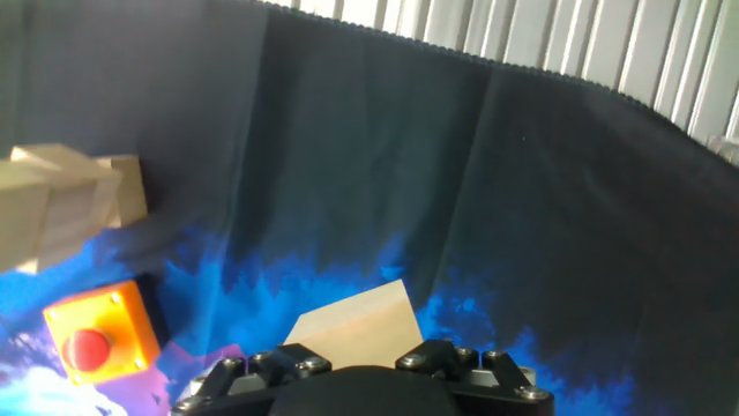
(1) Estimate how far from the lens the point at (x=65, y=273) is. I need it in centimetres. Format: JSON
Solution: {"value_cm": 51.9}
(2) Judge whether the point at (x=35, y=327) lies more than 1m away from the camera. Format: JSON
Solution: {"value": false}
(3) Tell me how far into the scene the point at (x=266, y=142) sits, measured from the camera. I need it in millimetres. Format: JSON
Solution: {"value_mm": 507}
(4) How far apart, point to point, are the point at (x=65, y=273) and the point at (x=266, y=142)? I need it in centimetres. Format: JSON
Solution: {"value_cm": 23.9}
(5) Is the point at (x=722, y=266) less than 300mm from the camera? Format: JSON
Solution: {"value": false}
